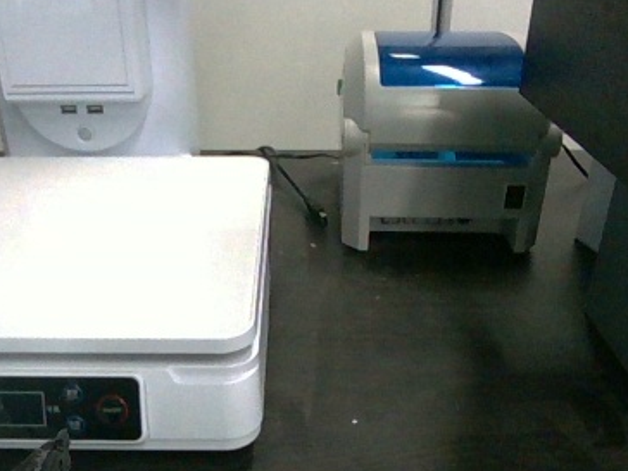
Range to pixel (213, 344), in m?
0.351
In this picture, how far from the camera is pixel (597, 99), in m?
0.382
Could you check if pixel (226, 194) is closer to the camera than 0.3 metres? Yes or no?
no
